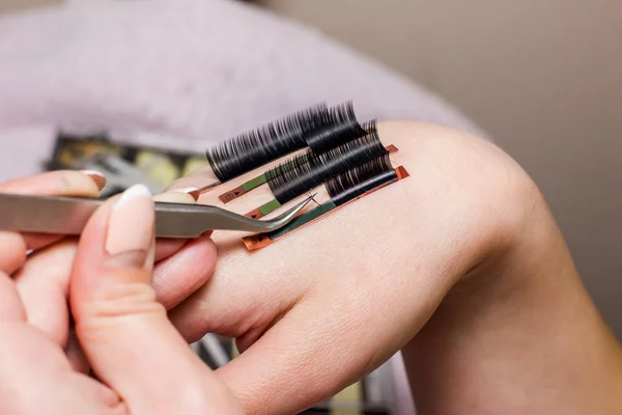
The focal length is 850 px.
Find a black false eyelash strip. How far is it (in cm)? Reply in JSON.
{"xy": [286, 139], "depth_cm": 24.0}
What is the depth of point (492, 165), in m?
0.231
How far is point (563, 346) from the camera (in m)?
0.249
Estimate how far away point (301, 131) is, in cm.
24.0
